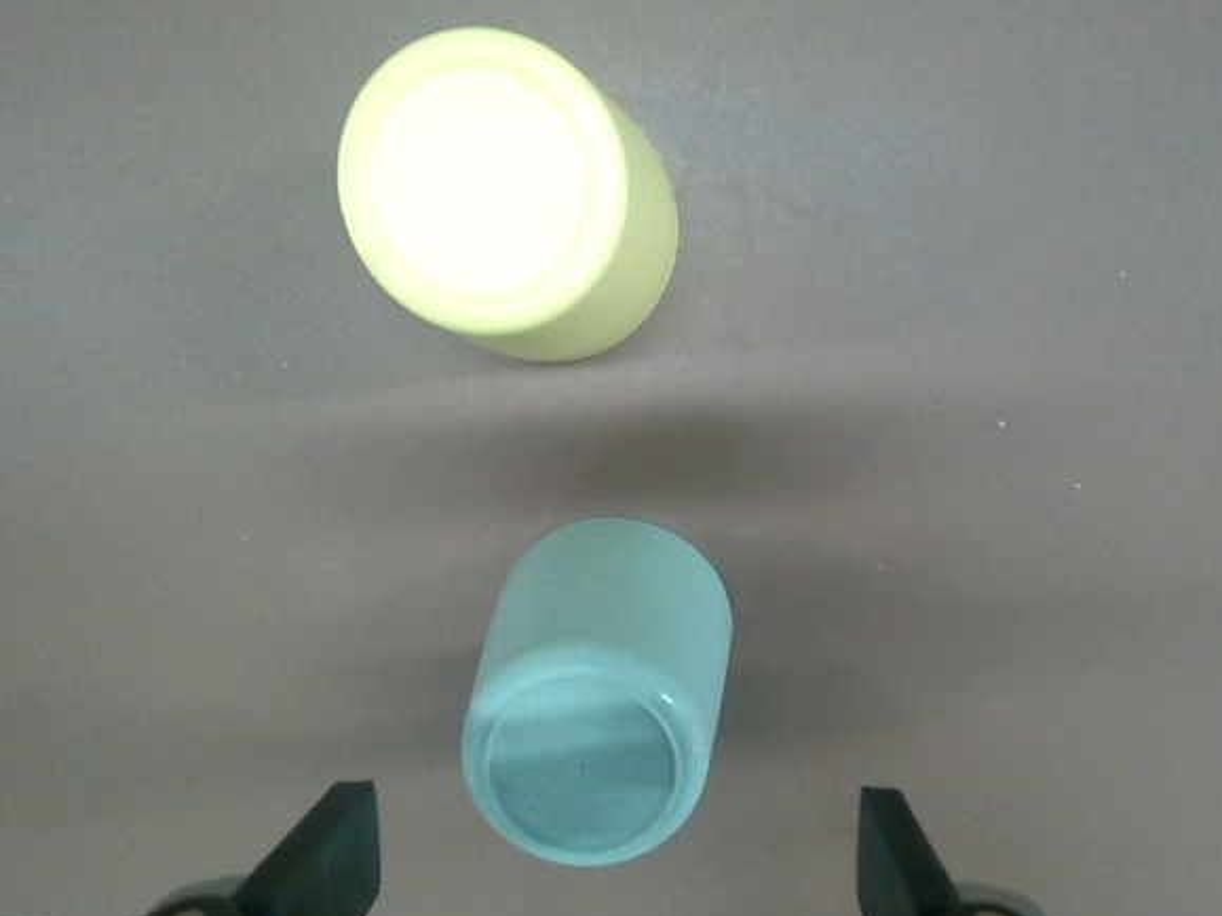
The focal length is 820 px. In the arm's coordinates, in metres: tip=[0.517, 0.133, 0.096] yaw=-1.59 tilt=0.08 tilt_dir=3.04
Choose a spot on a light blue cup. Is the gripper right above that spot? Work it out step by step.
Light blue cup: pixel (602, 670)
Going straight down, the gripper lands at: (631, 761)
Gap right in the picture ≈ -0.005 m
Gap up in the picture ≈ 0.022 m
Picture right, in the arm's axes = (cos(yaw), sin(yaw)) = (cos(-1.59), sin(-1.59)) = (-0.019, -1.000)
Picture up, in the arm's axes = (-sin(yaw), cos(yaw)) = (1.000, -0.019)
Move = gap right × picture right + gap up × picture up = -0.005 × (-0.019, -1.000) + 0.022 × (1.000, -0.019) = (0.022, 0.005) m
New position = tip + move = (0.517, 0.133) + (0.022, 0.005) = (0.539, 0.138) m
Distance to move = √(0.022² + 0.005²) = 0.023 m
Lined up (within 0.02 m)? 0.023 ≥ 0.02, so no
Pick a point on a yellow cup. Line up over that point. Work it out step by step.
Yellow cup: pixel (509, 205)
Going straight down, the gripper lands at: (631, 761)
Gap right in the picture ≈ -0.020 m
Gap up in the picture ≈ 0.118 m
Picture right, in the arm's axes = (cos(yaw), sin(yaw)) = (cos(-1.59), sin(-1.59)) = (-0.019, -1.000)
Picture up, in the arm's axes = (-sin(yaw), cos(yaw)) = (1.000, -0.019)
Move = gap right × picture right + gap up × picture up = -0.020 × (-0.019, -1.000) + 0.118 × (1.000, -0.019) = (0.118, 0.018) m
New position = tip + move = (0.517, 0.133) + (0.118, 0.018) = (0.635, 0.151) m
Distance to move = √(0.118² + 0.018²) = 0.119 m
Lined up before moving (within 0.02 m)? 0.119 ≥ 0.02, so no
